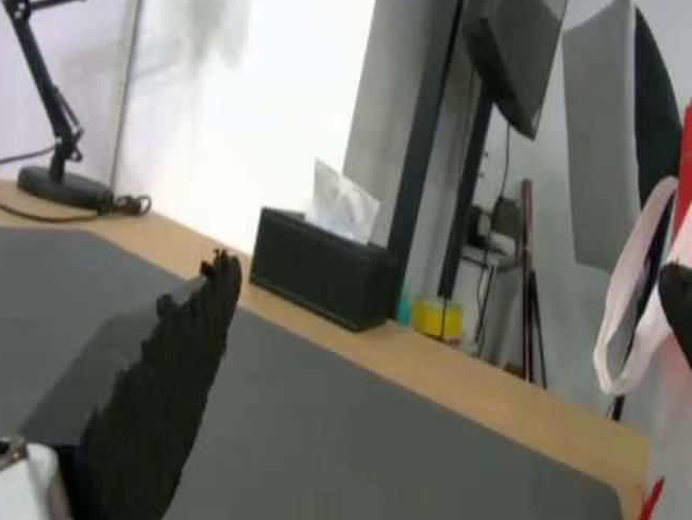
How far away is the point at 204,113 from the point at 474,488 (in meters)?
0.850

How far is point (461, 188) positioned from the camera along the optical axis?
1.512 metres

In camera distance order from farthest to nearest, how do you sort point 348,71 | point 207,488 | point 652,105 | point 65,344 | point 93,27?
point 652,105 > point 93,27 > point 348,71 > point 65,344 > point 207,488

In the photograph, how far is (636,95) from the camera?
4.958 ft

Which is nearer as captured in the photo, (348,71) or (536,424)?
(536,424)

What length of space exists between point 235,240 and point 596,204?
1.415 metres

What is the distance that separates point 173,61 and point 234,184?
0.249 metres

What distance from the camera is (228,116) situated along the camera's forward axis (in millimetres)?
1080

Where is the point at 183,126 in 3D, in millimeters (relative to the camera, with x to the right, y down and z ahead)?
(-335, -210, 1130)

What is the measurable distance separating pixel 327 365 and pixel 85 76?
0.888m

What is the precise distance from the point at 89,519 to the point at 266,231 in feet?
2.521

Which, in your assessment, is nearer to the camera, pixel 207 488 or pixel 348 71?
pixel 207 488

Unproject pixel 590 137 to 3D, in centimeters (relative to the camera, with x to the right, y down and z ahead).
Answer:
(92.4, -34.9, 184.9)

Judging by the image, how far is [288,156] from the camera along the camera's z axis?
1019 millimetres

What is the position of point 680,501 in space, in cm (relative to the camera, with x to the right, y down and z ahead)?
(22.7, 12.3, 31.9)

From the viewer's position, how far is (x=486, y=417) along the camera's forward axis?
61.4cm

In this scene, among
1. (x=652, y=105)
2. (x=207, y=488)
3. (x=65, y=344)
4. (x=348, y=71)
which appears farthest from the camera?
(x=652, y=105)

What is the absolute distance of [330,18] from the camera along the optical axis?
0.971 metres

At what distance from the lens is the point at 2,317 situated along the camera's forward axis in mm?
502

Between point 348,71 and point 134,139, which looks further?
point 134,139

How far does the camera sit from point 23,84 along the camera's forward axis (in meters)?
1.272

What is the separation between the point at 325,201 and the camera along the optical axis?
0.858 meters

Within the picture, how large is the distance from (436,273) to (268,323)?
0.931m
